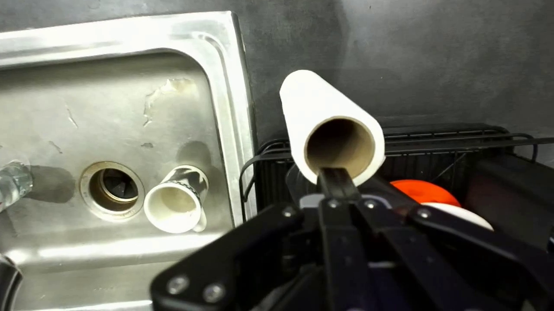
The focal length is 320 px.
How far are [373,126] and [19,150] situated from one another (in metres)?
0.644

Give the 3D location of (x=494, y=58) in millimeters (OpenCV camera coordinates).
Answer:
(245, -110, 360)

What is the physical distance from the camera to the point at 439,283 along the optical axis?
77 millimetres

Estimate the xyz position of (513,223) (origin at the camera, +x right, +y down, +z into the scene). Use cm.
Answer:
(21.6, 6.3, 29.2)

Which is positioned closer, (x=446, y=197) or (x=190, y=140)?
(x=446, y=197)

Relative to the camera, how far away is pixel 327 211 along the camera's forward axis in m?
0.122

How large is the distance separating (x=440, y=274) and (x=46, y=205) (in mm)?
728

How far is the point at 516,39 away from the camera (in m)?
0.353

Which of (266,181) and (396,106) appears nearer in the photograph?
(266,181)

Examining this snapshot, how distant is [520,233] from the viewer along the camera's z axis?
285 mm

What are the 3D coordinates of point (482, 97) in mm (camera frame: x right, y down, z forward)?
(243, -69, 377)

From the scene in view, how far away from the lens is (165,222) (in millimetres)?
533

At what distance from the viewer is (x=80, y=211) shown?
625 mm

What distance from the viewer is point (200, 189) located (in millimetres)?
529

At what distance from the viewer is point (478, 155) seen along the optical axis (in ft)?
1.077

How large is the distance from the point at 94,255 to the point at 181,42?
52.1 cm

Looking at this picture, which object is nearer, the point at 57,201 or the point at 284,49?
the point at 284,49

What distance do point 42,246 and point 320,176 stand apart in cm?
72.9

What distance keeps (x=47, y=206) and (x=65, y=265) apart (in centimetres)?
13.6

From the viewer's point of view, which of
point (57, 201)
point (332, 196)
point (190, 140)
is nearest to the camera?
point (332, 196)

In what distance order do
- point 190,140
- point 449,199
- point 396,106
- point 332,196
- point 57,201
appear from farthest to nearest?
point 57,201, point 190,140, point 396,106, point 449,199, point 332,196

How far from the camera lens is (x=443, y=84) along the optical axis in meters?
0.371

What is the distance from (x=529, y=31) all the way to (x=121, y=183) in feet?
2.235
